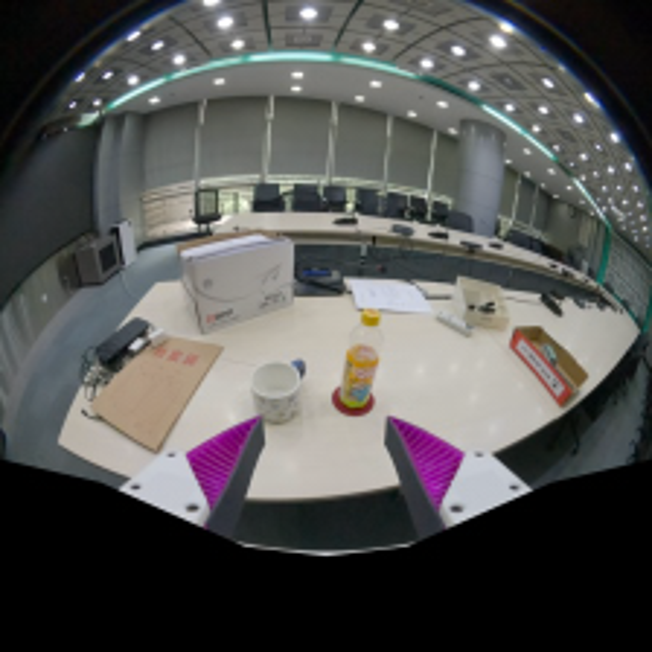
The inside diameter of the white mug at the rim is 89 mm.
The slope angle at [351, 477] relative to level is 0 degrees.
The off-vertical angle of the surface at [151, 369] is 89 degrees.
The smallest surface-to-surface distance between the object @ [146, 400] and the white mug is 143 mm.
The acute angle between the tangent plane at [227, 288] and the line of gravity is 2 degrees.
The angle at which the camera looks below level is 33 degrees.
